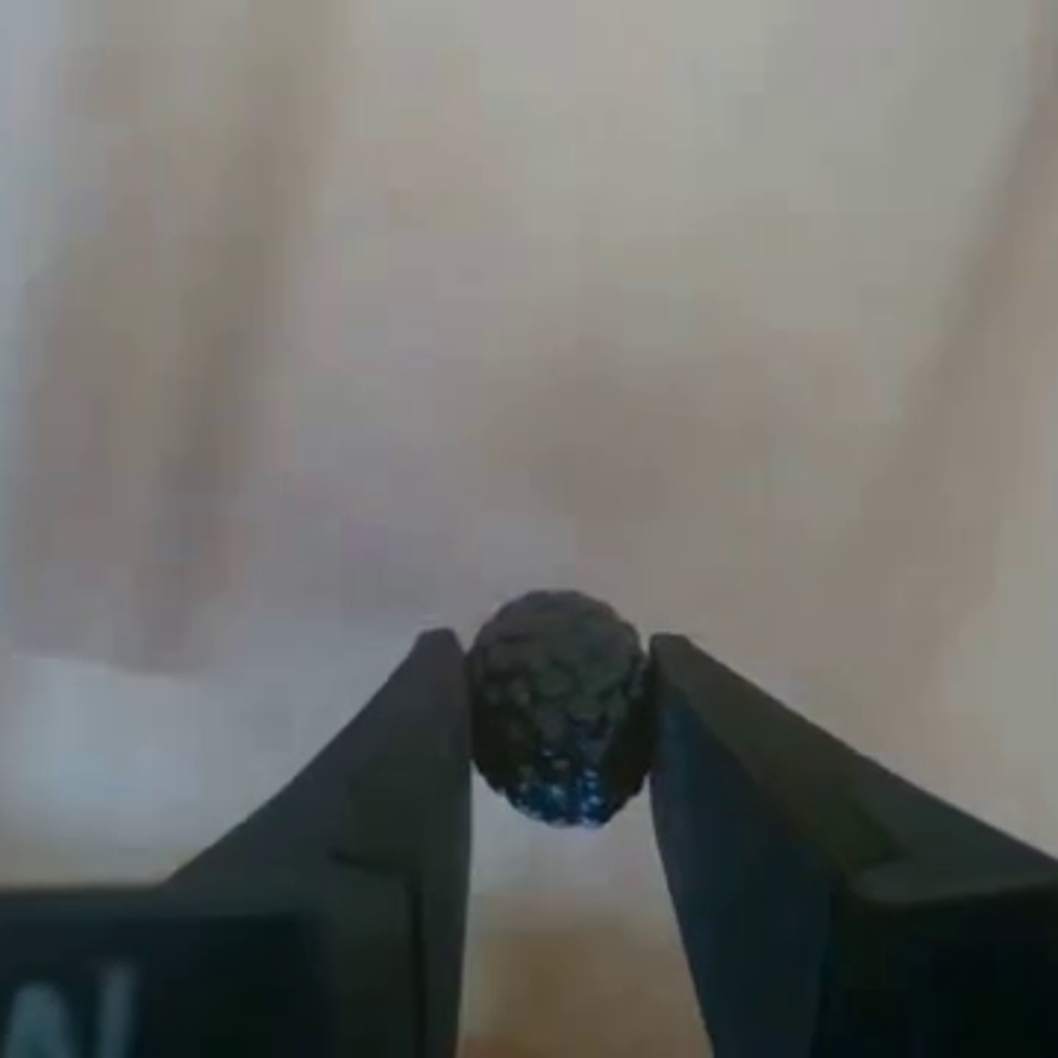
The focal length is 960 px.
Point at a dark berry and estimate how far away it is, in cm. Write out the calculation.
Position in the image: (559, 709)
Opposite edges: (562, 592), (562, 824)
Span in the image = 824 - 592 = 232 px
True span ≈ 2.3 cm
Distance from the camera = focal length × true span / span in the image = 960 × 2.3 / 232 = 9.5 cm
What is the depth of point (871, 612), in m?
0.124
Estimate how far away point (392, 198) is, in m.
0.103
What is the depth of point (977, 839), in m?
0.063
